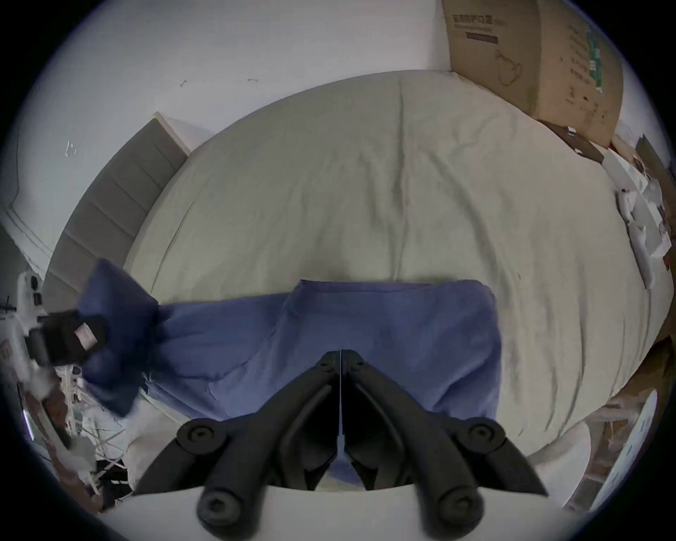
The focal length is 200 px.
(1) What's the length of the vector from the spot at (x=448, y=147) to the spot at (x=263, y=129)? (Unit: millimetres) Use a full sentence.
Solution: Measured point to point, the spot at (x=448, y=147) and the spot at (x=263, y=129) are 539 millimetres apart.
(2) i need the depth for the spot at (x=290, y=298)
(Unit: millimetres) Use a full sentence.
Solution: The z-distance from the camera to the spot at (x=290, y=298) is 187 millimetres.
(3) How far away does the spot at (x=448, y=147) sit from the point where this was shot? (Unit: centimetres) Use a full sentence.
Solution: From where the picture was taken, the spot at (x=448, y=147) is about 23.9 centimetres away.
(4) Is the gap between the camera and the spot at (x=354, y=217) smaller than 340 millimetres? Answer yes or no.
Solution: yes
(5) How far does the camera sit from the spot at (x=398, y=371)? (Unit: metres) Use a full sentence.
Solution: The distance between the lens and the spot at (x=398, y=371) is 0.141 metres.
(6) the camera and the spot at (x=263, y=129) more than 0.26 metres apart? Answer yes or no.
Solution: yes
